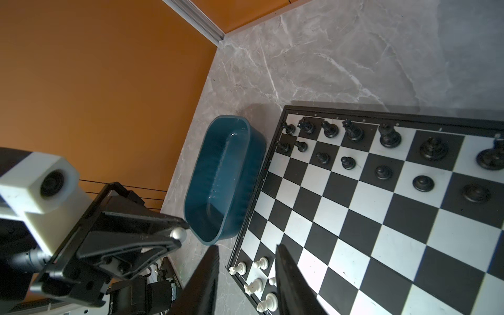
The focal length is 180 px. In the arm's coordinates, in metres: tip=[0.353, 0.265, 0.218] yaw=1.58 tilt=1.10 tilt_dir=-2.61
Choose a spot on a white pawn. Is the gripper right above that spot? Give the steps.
White pawn: at (268, 304)
Spot straight below the gripper: (349, 243)
Offset right in the image ≈ -0.118 m
Offset up in the image ≈ -0.074 m
Image right, in the arm's axes = (cos(yaw), sin(yaw)) = (cos(1.58), sin(1.58)) = (-0.009, 1.000)
Image up, in the arm's axes = (-sin(yaw), cos(yaw)) = (-1.000, -0.009)
Move = offset right * image right + offset up * image up = -0.118 * (-0.009, 1.000) + (-0.074) * (-1.000, -0.009) = (0.075, -0.117) m
Goal = tip + move = (0.353, 0.265) + (0.075, -0.117) = (0.428, 0.148) m
Distance to move = sqrt(0.075^2 + (-0.117)^2) = 0.139 m
Lined up (within 0.02 m)? 0.139 >= 0.02, so no
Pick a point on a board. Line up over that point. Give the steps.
Board: at (396, 250)
Spot straight below the gripper: (349, 243)
Offset right in the image ≈ 0.044 m
Offset up in the image ≈ -0.004 m
Image right, in the arm's axes = (cos(yaw), sin(yaw)) = (cos(1.58), sin(1.58)) = (-0.009, 1.000)
Image up, in the arm's axes = (-sin(yaw), cos(yaw)) = (-1.000, -0.009)
Move = offset right * image right + offset up * image up = 0.044 * (-0.009, 1.000) + (-0.004) * (-1.000, -0.009) = (0.004, 0.044) m
Goal = tip + move = (0.353, 0.265) + (0.004, 0.044) = (0.357, 0.309) m
Distance to move = sqrt(0.004^2 + 0.044^2) = 0.044 m
Already lined up (within 0.02 m)? 0.044 >= 0.02, so no
